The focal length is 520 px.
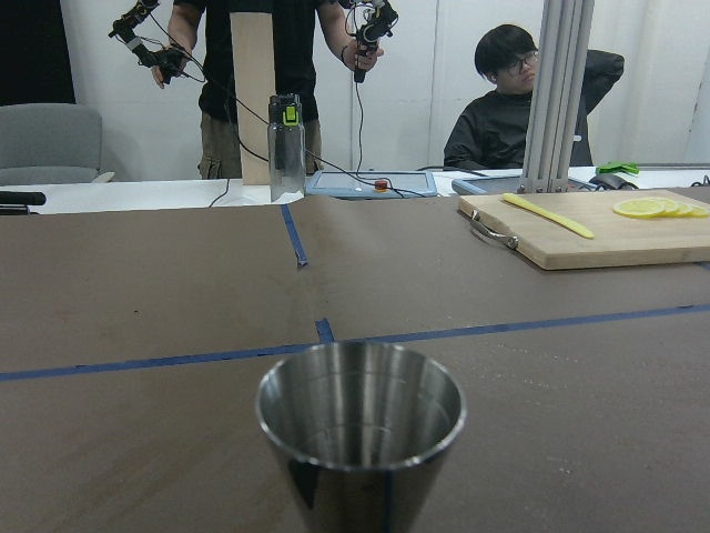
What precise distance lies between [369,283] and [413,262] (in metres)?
0.072

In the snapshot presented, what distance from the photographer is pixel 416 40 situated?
2555mm

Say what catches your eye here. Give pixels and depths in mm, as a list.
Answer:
- jigger (362,426): 142 mm

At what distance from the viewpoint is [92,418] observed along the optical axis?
0.961 feet

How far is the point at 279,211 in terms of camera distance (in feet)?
2.293

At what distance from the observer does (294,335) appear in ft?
1.255

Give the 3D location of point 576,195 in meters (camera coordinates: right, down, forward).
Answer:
(0.310, -0.103, 0.724)

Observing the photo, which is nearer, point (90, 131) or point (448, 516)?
point (448, 516)

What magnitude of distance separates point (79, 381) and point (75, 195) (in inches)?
40.17

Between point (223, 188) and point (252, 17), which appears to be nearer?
point (252, 17)

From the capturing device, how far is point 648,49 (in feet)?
8.103

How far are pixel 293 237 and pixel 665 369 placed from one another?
15.41 inches

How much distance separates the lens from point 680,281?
48.5 centimetres

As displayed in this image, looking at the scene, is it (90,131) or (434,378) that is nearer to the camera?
(434,378)

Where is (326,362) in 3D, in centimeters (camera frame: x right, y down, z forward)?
(-0.8, 2.5, 13.8)

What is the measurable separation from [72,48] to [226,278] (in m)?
2.297

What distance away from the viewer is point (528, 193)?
2.557ft

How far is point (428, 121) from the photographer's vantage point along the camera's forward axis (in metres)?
2.721
